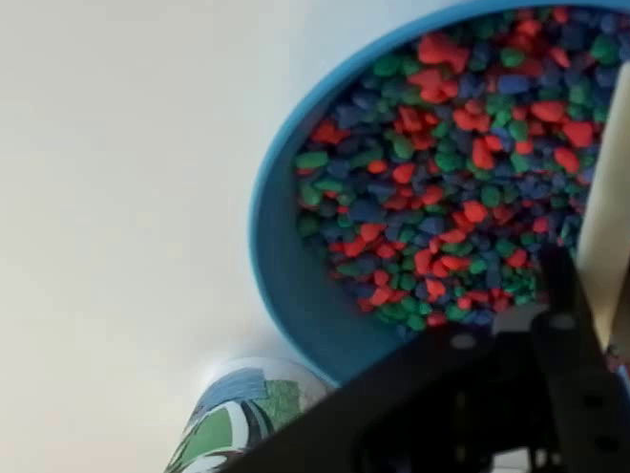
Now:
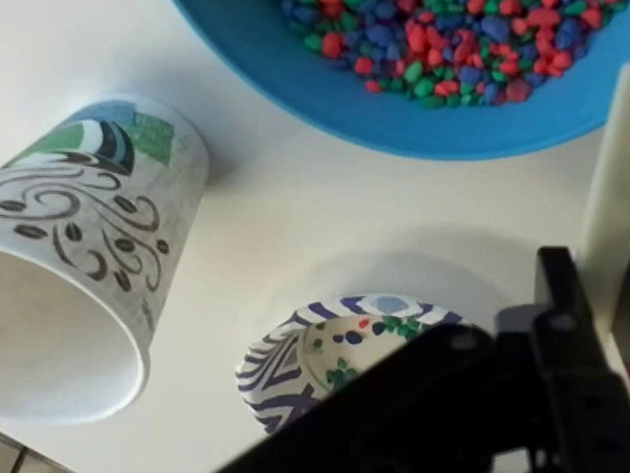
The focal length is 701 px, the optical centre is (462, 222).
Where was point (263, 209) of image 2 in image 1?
hidden
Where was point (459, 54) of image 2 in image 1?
hidden
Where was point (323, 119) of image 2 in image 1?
hidden
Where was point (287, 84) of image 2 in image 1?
hidden
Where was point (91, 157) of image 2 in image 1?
hidden
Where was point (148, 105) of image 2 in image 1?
[271, 368]
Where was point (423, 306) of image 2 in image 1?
out of view
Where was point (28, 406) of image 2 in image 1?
out of view
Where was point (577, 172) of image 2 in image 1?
out of view
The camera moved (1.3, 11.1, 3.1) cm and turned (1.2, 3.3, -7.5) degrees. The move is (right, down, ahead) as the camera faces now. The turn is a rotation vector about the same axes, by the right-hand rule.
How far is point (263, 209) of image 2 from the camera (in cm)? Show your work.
In image 1: hidden, so can't triangulate
Depth by eye ~ 33.4 cm
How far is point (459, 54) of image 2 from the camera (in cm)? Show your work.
In image 1: hidden, so can't triangulate
Depth by eye ~ 23.5 cm
